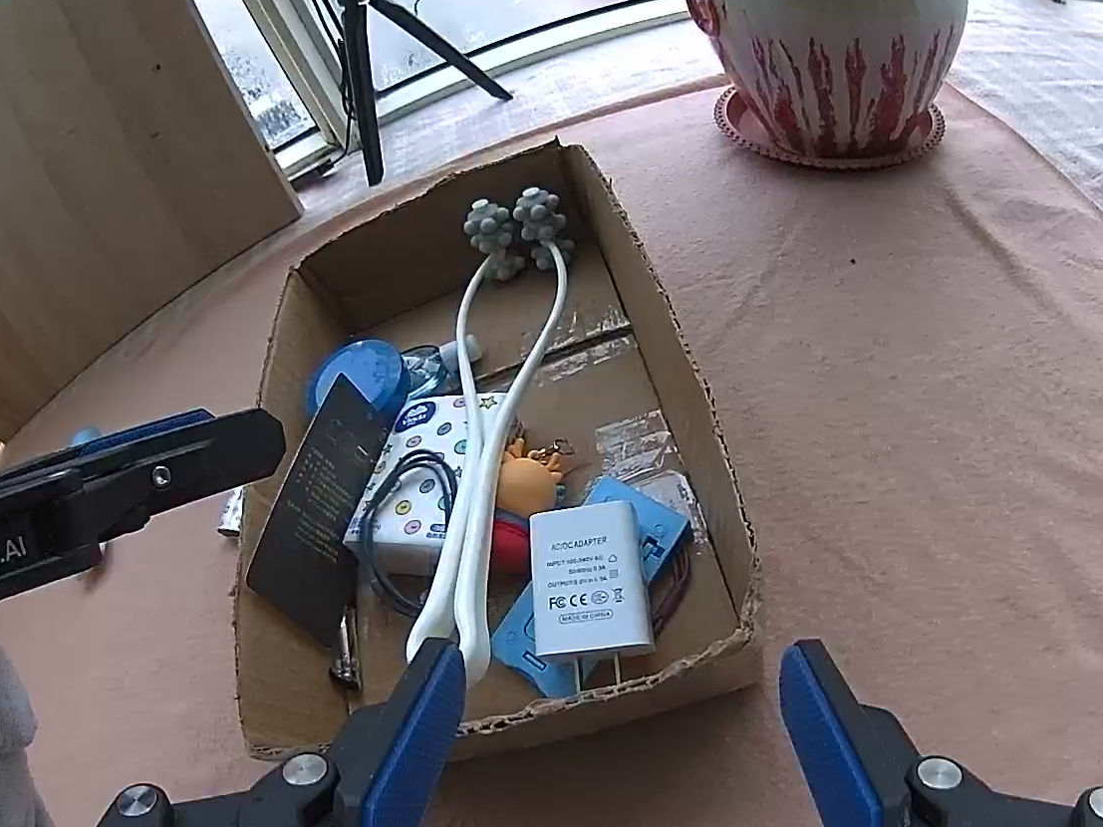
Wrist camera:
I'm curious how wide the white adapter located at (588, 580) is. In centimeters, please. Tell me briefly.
Just about 3.6 centimeters.
